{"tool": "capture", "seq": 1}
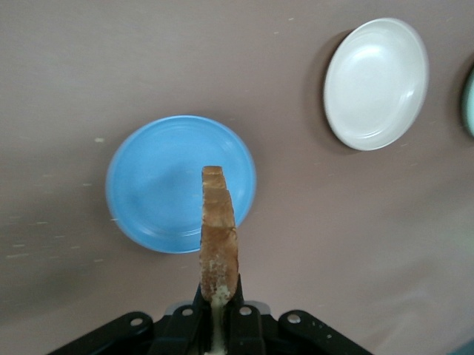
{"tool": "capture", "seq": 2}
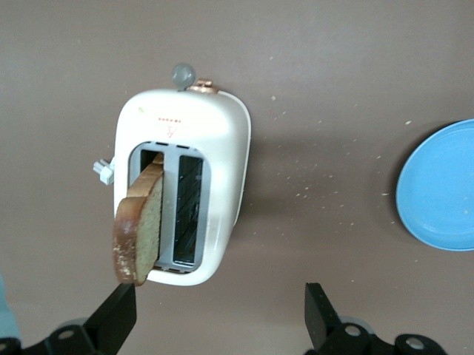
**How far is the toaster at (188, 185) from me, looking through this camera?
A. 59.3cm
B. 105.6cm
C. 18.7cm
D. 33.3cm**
D. 33.3cm

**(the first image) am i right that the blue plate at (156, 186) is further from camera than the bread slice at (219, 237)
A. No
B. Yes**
B. Yes

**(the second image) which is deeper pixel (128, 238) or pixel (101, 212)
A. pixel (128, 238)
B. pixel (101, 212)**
B. pixel (101, 212)

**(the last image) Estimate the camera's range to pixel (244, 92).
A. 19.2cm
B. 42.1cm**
B. 42.1cm

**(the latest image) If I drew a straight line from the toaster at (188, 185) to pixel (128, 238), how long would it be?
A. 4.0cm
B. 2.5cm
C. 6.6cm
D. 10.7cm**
D. 10.7cm

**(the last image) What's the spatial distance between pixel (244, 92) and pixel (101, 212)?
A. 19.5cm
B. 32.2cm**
B. 32.2cm

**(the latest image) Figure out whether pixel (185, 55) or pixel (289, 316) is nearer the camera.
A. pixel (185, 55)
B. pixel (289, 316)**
A. pixel (185, 55)

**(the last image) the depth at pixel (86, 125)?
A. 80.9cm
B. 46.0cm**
B. 46.0cm

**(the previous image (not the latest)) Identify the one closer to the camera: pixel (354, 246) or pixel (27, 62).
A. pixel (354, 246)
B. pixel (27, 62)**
B. pixel (27, 62)

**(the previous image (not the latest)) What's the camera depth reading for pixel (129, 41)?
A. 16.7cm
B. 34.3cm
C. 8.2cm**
B. 34.3cm

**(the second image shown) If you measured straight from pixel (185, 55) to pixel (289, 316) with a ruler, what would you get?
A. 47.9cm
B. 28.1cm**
A. 47.9cm

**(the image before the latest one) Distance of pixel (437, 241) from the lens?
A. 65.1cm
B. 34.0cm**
A. 65.1cm

